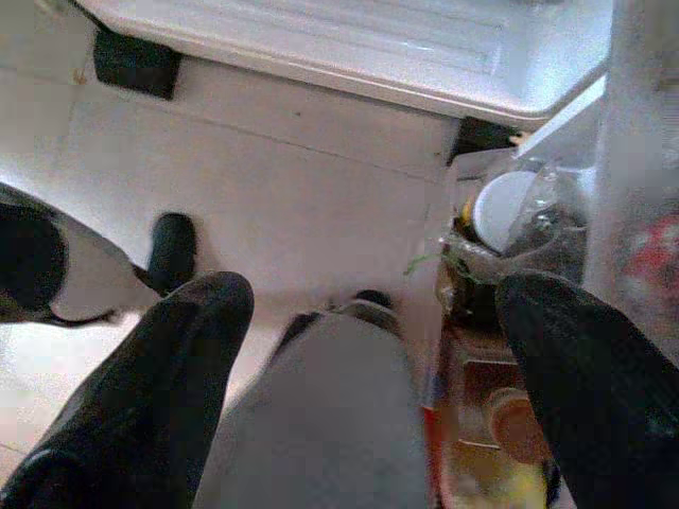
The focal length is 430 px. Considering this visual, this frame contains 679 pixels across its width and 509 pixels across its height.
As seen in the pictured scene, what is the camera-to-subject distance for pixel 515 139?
527 millimetres

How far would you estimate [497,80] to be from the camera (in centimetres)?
49.5

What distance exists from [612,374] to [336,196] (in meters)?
0.57

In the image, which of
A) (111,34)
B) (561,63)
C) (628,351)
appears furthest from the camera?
(111,34)

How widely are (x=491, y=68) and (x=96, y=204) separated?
59.8 centimetres

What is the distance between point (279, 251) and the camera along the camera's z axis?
63.7 cm

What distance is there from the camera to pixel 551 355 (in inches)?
3.08

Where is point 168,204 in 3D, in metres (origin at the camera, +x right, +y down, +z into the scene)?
(-0.261, -0.073, 0.652)

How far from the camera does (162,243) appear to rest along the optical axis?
62.8 centimetres

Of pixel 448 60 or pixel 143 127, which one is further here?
pixel 143 127

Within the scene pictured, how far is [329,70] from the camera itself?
20.90 inches

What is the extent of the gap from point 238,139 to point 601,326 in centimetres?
61.9

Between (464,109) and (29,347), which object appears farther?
(29,347)

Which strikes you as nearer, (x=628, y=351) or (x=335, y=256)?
(x=628, y=351)

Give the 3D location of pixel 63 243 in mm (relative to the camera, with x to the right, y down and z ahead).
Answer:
(-206, -7, 319)

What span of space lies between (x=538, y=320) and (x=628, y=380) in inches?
0.83

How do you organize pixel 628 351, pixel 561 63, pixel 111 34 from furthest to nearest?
1. pixel 111 34
2. pixel 561 63
3. pixel 628 351

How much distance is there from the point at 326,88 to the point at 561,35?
0.979 ft

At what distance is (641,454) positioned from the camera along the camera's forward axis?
0.06m

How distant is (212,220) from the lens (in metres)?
0.65

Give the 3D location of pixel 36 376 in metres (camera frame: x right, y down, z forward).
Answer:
(-0.475, 0.195, 0.671)

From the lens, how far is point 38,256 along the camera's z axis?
0.30 meters

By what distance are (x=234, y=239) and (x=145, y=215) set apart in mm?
146
